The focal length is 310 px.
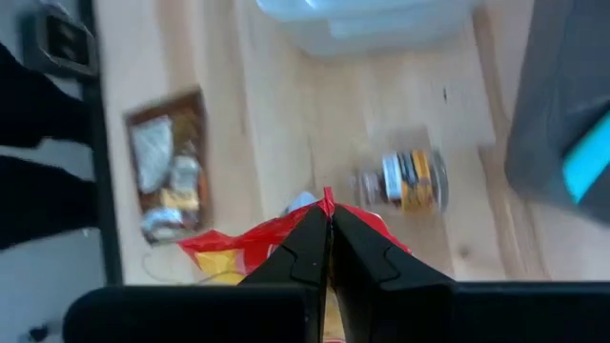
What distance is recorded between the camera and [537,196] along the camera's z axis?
8.21 inches

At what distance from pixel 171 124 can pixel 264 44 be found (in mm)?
105

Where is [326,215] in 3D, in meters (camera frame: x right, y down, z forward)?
(0.007, 0.014, 0.097)

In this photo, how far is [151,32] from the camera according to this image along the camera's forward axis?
0.282 meters

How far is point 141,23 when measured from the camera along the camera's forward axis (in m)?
0.285

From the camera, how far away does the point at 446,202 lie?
21.7 centimetres

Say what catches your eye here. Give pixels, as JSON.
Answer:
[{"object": "red snack bag", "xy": [229, 250]}]

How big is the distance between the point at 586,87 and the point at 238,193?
258mm

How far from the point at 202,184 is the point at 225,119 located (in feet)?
0.188

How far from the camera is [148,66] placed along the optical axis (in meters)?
0.281

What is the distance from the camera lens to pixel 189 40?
273mm

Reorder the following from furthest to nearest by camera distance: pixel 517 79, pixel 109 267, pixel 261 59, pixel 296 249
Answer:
pixel 109 267 > pixel 261 59 > pixel 517 79 > pixel 296 249

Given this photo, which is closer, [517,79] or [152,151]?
[517,79]

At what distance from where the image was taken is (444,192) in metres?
0.195

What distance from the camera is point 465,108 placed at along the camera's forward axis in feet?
0.726

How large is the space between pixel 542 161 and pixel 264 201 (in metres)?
0.200

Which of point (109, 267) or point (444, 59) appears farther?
point (109, 267)

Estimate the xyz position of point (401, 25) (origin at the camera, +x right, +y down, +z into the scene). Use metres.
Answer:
(0.062, -0.092, 0.196)
